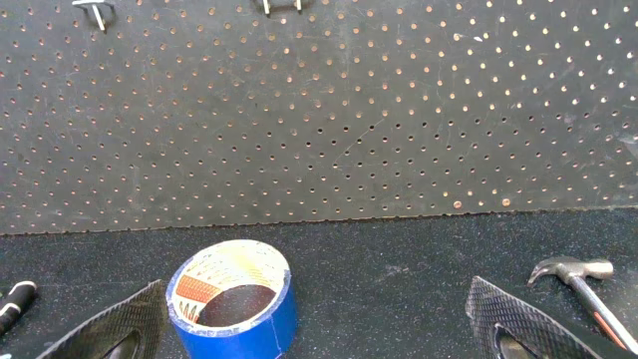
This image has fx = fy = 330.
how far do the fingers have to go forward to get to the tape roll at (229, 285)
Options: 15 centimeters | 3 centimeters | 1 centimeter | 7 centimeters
15 centimeters

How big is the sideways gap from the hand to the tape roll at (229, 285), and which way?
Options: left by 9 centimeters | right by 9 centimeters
left by 9 centimeters

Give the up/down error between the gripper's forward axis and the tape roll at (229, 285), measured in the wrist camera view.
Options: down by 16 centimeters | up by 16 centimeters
down by 16 centimeters

